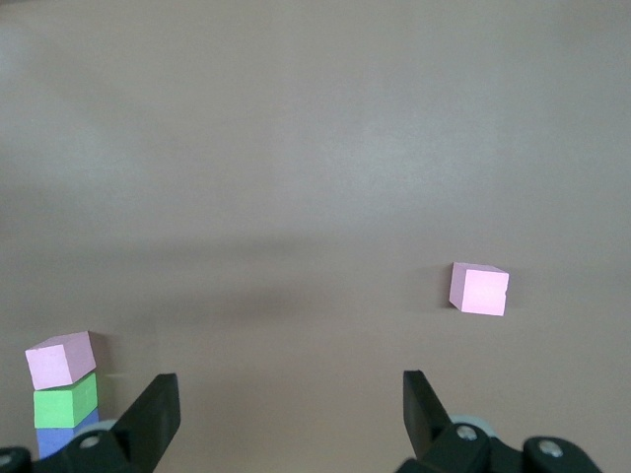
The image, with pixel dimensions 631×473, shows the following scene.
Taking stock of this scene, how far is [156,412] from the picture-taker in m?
0.13

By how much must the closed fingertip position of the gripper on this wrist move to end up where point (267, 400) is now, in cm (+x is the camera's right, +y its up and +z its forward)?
(-7.2, -20.7, 46.1)

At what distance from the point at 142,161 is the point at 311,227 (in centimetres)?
27.8

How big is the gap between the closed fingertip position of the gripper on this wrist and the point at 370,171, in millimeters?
450

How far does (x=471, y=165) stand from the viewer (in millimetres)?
569

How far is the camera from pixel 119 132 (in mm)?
580

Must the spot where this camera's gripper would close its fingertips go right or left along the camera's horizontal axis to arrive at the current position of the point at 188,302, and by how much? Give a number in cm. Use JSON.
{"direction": "left", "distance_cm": 19.6}

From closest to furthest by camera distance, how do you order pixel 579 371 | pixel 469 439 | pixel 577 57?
pixel 469 439 < pixel 577 57 < pixel 579 371

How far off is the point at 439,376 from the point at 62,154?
68.9 cm

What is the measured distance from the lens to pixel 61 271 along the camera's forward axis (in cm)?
60.9

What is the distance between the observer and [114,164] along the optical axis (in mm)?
585

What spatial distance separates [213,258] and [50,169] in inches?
11.38

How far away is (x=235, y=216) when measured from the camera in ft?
1.93

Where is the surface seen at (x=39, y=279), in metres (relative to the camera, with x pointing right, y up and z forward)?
(-0.450, -0.067, 0.611)

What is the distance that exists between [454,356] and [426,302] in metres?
0.10

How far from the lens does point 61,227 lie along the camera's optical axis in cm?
60.0

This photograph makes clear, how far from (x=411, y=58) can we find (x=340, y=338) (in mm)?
437

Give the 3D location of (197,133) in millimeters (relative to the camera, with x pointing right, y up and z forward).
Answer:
(-182, 158, 575)

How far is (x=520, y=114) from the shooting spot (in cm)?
55.8

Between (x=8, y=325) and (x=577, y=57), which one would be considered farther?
(x=8, y=325)

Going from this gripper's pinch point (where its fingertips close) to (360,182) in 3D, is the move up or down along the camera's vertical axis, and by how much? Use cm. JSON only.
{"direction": "up", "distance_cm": 14.3}

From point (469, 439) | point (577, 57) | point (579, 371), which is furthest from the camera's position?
point (579, 371)

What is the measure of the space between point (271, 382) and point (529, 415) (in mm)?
423

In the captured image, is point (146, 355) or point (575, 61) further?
point (146, 355)

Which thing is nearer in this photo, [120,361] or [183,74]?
[183,74]

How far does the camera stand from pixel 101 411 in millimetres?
636

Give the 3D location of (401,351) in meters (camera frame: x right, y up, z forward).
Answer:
(0.134, -0.181, 0.607)
